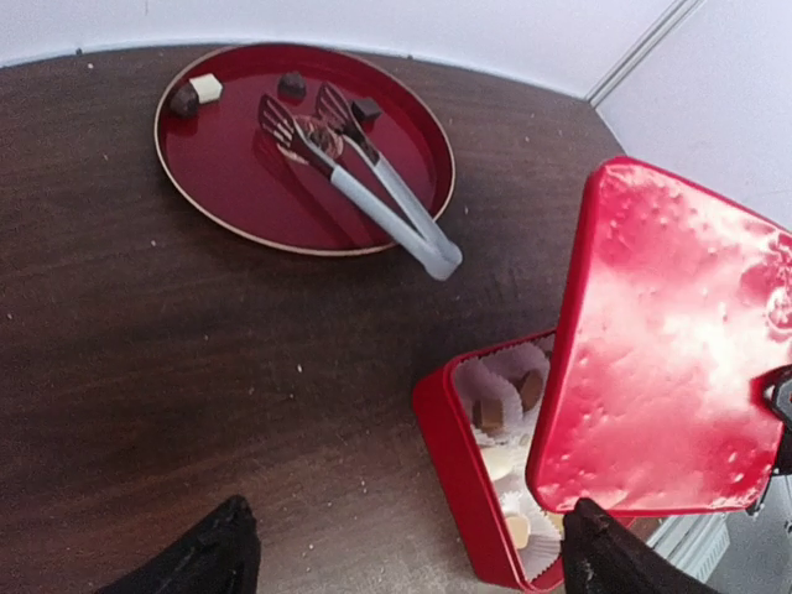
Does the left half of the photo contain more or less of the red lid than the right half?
Less.
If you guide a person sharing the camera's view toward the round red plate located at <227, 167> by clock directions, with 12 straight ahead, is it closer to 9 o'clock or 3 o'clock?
9 o'clock.
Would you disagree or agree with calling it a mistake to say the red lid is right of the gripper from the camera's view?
Disagree.
